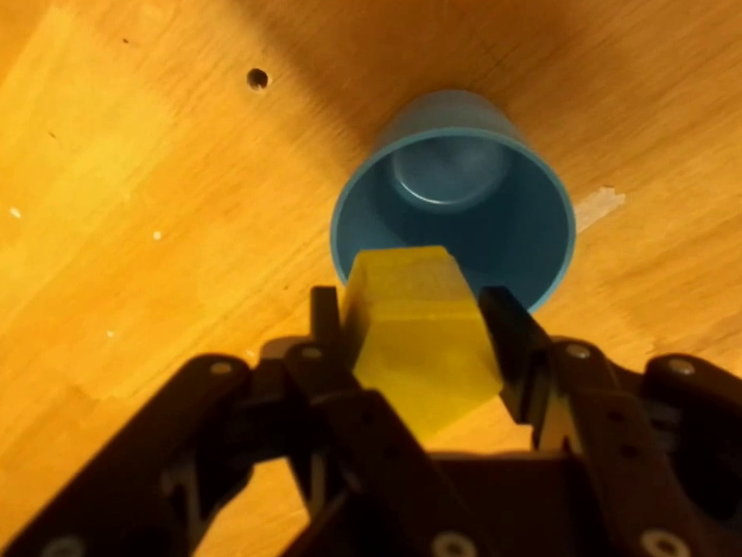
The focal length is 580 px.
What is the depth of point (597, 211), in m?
0.252
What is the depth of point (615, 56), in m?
0.220
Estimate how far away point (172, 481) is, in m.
0.089
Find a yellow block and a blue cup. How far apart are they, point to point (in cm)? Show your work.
Yellow block: pixel (414, 328), depth ≈ 13.4 cm
Blue cup: pixel (453, 189), depth ≈ 25.4 cm
Difference across the image ≈ 6.3 cm
Depth difference = 25.4 − 13.4 = 12.0 cm
Distance = √(difference across the image² + depth difference²) = √(6.3² + 12.0²) = 13.6 cm
